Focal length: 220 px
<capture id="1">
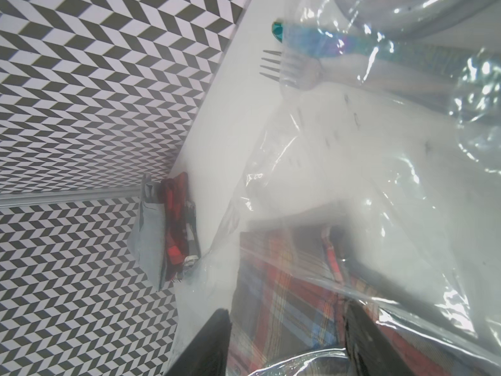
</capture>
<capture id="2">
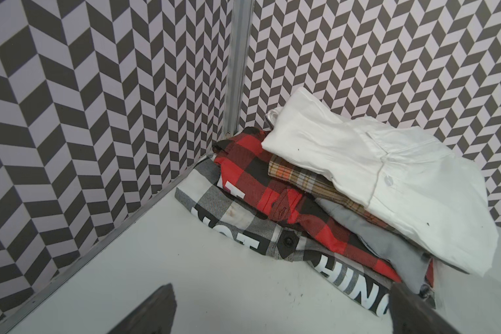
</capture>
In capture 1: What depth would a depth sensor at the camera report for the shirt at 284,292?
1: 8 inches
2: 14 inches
1
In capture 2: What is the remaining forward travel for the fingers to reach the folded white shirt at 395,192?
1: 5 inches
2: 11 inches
1
